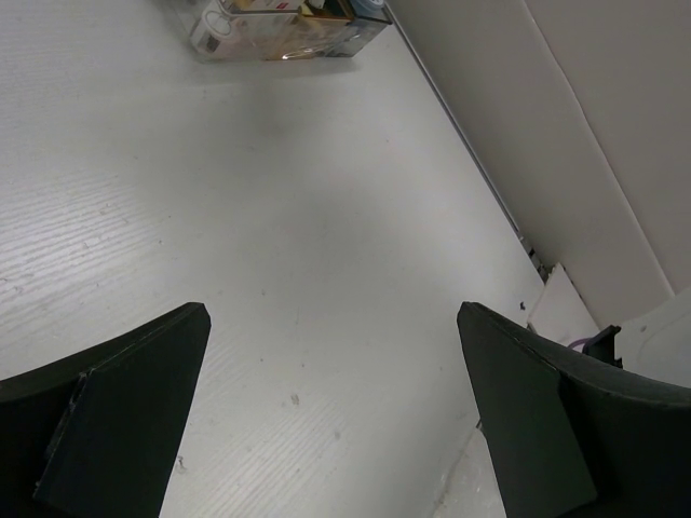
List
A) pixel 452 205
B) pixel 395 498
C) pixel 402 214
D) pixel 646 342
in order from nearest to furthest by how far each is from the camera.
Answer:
pixel 395 498
pixel 646 342
pixel 402 214
pixel 452 205

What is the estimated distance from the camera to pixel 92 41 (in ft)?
0.988

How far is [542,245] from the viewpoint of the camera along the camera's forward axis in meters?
0.705

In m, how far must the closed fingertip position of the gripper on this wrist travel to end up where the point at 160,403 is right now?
0.061

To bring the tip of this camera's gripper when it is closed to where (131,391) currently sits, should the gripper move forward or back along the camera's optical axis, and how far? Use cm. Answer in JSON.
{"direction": "back", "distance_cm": 5.1}

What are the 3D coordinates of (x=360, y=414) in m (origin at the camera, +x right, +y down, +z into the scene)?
(0.010, 0.124, 0.349)

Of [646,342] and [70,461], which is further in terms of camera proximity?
[646,342]

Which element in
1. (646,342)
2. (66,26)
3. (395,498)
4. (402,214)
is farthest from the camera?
(402,214)

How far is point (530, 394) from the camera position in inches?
3.64

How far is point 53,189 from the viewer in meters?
0.254

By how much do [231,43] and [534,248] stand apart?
572 millimetres

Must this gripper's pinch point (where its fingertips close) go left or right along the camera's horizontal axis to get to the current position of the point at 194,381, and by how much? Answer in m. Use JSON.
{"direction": "left", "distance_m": 0.045}

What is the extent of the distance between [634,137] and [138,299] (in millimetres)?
632

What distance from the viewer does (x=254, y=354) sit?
30.5cm

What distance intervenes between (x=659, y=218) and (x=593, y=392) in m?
0.665

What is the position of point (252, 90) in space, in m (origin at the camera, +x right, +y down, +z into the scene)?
(-0.089, -0.162, 0.388)

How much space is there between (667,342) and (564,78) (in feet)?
1.299

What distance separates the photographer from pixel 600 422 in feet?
0.219

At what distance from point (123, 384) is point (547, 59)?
2.180ft

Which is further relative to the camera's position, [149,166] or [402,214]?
[402,214]

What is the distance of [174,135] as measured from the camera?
321 millimetres

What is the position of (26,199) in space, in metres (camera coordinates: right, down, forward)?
(-0.188, -0.038, 0.243)

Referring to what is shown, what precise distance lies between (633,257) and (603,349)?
297 mm

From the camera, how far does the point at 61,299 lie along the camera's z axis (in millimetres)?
238

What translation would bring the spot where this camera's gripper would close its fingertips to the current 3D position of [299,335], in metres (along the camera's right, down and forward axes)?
(-0.033, 0.040, 0.187)

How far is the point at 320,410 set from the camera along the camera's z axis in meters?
0.325

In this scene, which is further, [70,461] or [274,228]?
[274,228]
